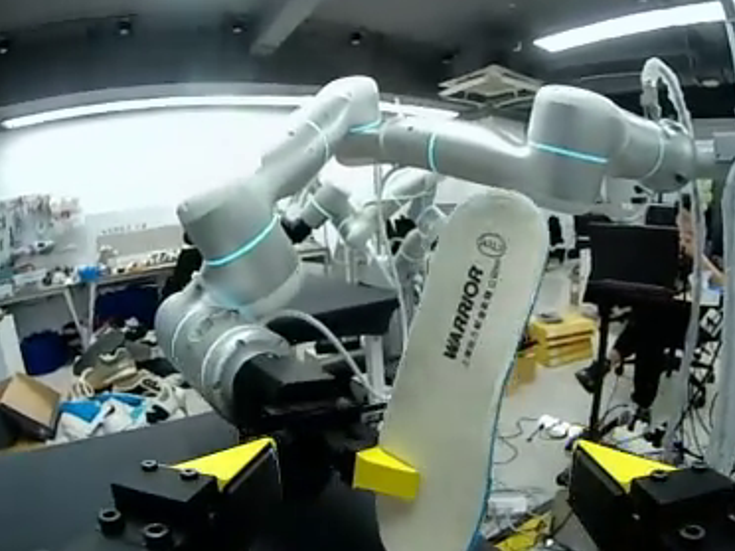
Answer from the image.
Camera distance of point (119, 168)? Tell me briefly.
=> That's 390cm.
what's the real distance point (597, 395) to point (445, 421)
Tell me briefly.
=> About 160cm, straight-line.
Give the depth of point (380, 198) relative to the camera. Tell me briefly.
=> The depth is 149cm.
point (149, 273) vs point (597, 395), which is further away
Tell me briefly.
=> Point (149, 273), I'd say.
If I'm looking through this camera, how far away is point (492, 526)? Tell me briefly.
=> About 121cm.
